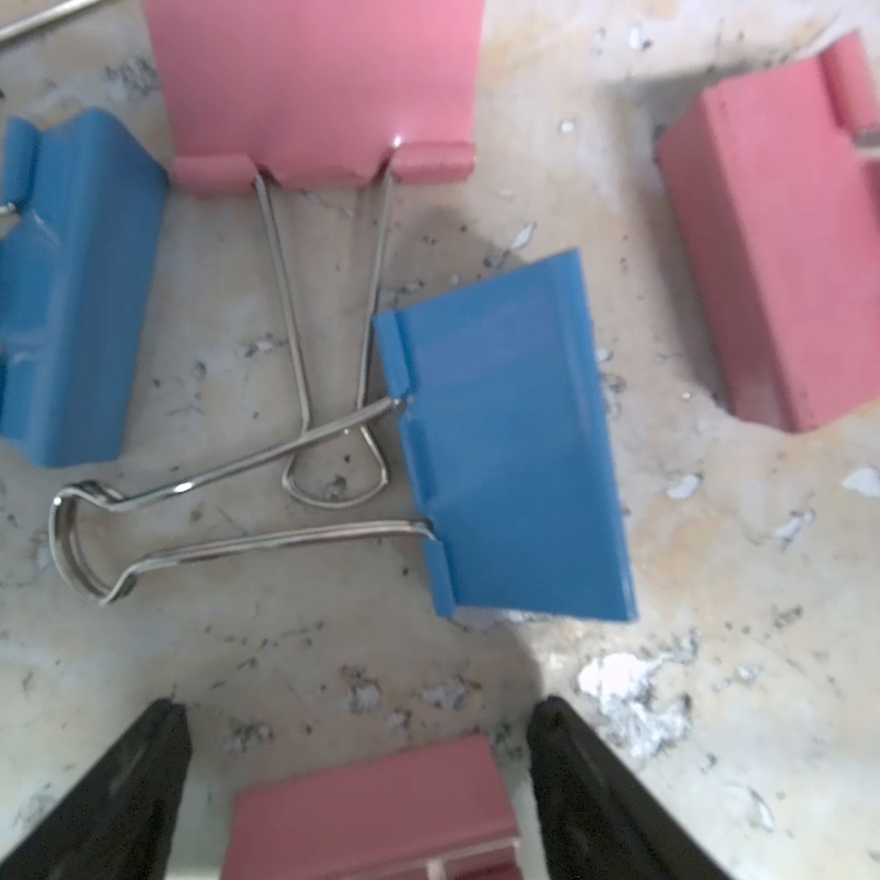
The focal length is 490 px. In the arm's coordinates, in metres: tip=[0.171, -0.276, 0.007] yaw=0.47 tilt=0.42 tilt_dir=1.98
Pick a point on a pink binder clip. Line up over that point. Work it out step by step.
Pink binder clip: at (811, 276)
Spot straight below the gripper: (367, 720)
Offset right in the picture ≈ 0.068 m
Offset up in the picture ≈ 0.074 m
Picture right, in the arm's axes = (cos(yaw), sin(yaw)) = (cos(0.47), sin(0.47)) = (0.892, 0.453)
Picture up, in the arm's axes = (-sin(yaw), cos(yaw)) = (-0.453, 0.892)
Move = offset right × picture right + offset up × picture up = 0.068 × (0.892, 0.453) + 0.074 × (-0.453, 0.892) = (0.027, 0.097) m
Target = tip + move = (0.171, -0.276) + (0.027, 0.097) = (0.198, -0.179) m
Length of the move = √(0.027² + 0.097²) = 0.101 m
Already lined up (within 0.02 m)? 0.101 ≥ 0.02, so no
